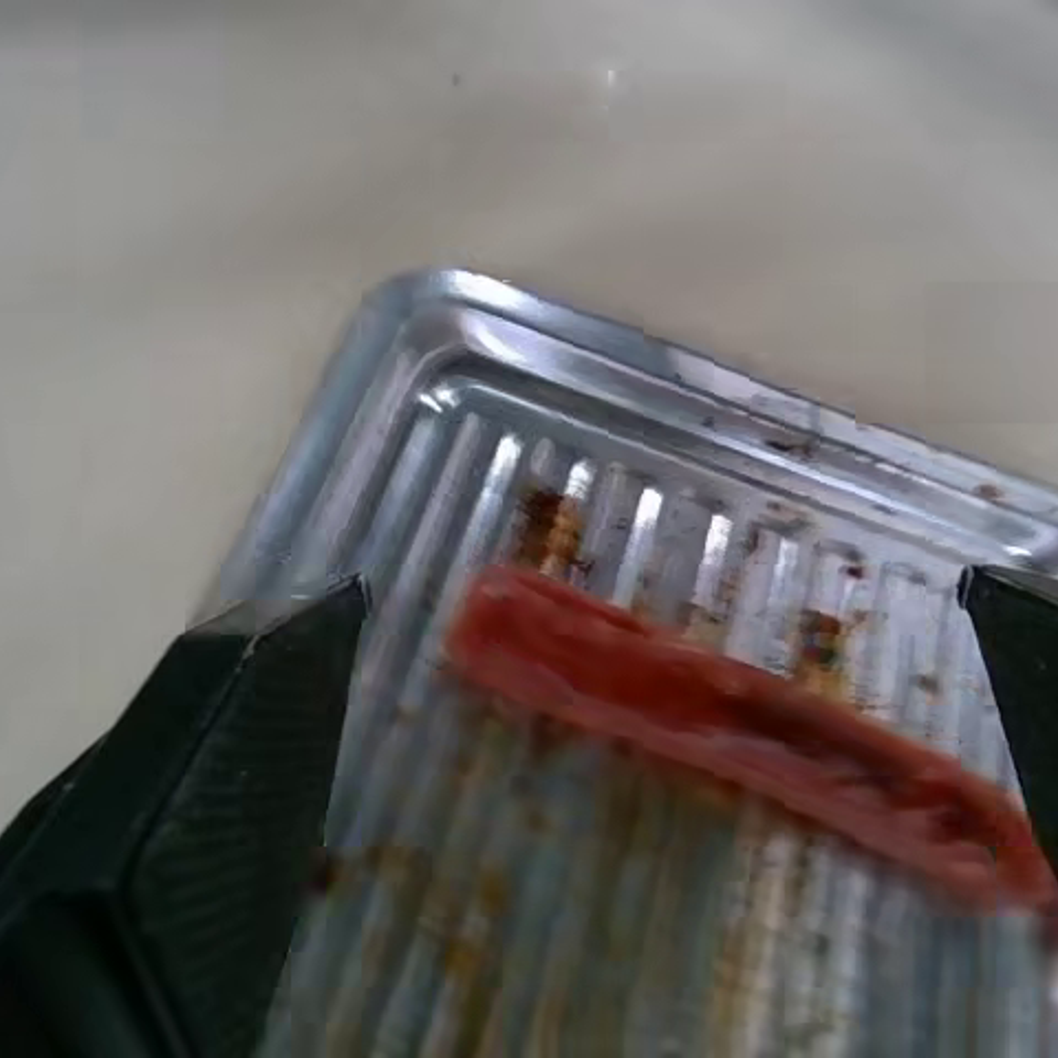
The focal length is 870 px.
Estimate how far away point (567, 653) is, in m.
0.13
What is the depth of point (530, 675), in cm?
13.0
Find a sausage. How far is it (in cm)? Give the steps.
Location: (752, 732)
Edges: (754, 794), (799, 689)
Span in the image = √((799 - 754)² + (794 - 689)²) = 114 px
Real span ≈ 1.7 cm
Distance from the camera = focal length × real span / span in the image = 870 × 1.7 / 114 = 13.0 cm
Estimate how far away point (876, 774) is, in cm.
13.3
